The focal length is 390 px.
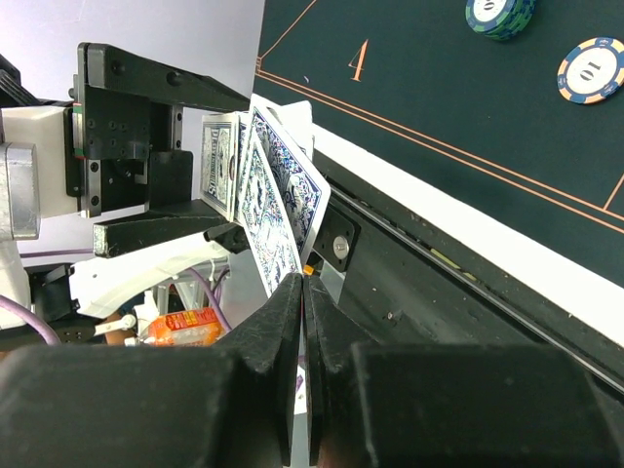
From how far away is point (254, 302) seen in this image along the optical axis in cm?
73.3

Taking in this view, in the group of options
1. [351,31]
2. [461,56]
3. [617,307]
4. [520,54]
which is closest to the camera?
[617,307]

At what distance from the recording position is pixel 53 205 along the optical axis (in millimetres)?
212

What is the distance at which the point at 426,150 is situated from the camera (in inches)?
14.50

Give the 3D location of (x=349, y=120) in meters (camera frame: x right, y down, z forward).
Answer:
(0.048, -0.135, 0.461)

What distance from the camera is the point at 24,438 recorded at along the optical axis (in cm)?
2.9

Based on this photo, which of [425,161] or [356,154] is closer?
[425,161]

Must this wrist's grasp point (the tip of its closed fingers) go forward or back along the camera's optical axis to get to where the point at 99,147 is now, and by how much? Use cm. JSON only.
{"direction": "forward", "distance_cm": 6.6}

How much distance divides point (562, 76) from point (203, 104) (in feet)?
0.789

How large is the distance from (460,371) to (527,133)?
309 millimetres

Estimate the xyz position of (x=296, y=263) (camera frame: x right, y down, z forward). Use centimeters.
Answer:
(-0.5, 1.3, 16.0)

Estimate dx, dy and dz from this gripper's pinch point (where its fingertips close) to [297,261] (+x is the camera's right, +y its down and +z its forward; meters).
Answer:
(-0.002, -0.007, 0.010)

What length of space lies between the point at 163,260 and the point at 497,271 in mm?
359

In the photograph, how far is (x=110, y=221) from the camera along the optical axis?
227 mm

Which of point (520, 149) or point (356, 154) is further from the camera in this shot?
point (356, 154)

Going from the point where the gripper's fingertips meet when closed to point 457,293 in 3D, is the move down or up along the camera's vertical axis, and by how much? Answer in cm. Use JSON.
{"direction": "down", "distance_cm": 3.8}

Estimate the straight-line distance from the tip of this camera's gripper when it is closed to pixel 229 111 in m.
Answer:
0.143

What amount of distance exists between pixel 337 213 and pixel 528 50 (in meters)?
0.263

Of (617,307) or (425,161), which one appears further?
(425,161)

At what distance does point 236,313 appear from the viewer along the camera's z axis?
0.816m

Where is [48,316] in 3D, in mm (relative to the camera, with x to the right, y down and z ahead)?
(-315, 101, 456)

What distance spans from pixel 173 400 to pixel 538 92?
0.327 m

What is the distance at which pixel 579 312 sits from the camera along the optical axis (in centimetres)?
27.0

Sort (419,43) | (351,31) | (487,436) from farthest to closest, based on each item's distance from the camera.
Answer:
(351,31)
(419,43)
(487,436)

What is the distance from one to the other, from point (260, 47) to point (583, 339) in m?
0.595

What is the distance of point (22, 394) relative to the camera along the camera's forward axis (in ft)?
0.102

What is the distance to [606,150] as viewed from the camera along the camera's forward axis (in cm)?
24.7
